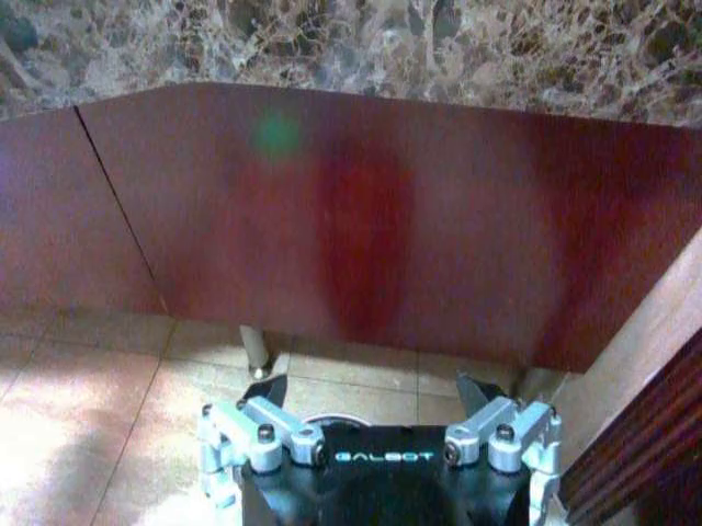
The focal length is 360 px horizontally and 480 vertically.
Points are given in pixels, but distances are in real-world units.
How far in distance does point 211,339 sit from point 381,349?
0.41 meters

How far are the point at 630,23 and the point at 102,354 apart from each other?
1.03m

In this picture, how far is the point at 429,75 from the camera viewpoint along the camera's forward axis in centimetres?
31.7

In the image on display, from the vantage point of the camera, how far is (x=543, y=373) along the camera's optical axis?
730mm

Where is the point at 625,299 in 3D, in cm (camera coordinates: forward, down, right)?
(51.4, 3.1, 39.6)

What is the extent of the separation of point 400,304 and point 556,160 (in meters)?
0.27

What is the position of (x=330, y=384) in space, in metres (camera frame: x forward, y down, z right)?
(0.813, 0.193, -0.052)

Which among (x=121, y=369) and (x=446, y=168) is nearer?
(x=446, y=168)

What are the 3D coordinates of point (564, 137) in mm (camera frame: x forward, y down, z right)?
(384, -109, 229)

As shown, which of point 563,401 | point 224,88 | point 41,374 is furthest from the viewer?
point 41,374

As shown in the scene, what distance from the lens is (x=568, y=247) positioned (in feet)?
1.54

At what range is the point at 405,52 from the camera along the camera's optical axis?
12.13 inches

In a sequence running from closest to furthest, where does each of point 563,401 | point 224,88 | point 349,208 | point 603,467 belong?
point 224,88 → point 349,208 → point 603,467 → point 563,401

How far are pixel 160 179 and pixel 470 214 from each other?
0.41 meters

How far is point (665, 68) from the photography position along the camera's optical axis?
295 millimetres

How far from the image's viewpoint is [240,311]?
63.0 cm

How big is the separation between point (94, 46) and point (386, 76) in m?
0.25

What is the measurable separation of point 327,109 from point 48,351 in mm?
868

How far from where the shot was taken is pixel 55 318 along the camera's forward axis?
887 millimetres

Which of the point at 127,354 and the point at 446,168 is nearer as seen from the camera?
the point at 446,168

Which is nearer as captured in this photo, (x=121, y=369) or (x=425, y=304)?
(x=425, y=304)

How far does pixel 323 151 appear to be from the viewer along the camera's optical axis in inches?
16.77

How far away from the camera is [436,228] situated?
0.47 metres
